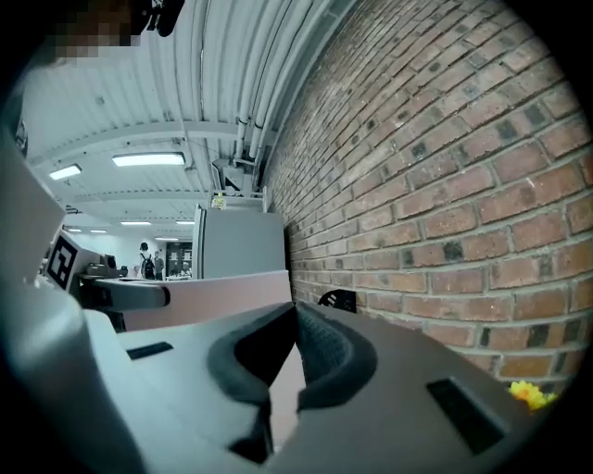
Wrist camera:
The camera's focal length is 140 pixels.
- the spot at (420,224) z-depth: 10in
- the spot at (363,272) camera distance: 16in
- the spot at (303,237) or the spot at (245,183) in front: the spot at (303,237)
- the spot at (341,238) depth: 20in
- the spot at (324,167) camera distance: 23in
- the spot at (421,253) depth (from camera): 10in
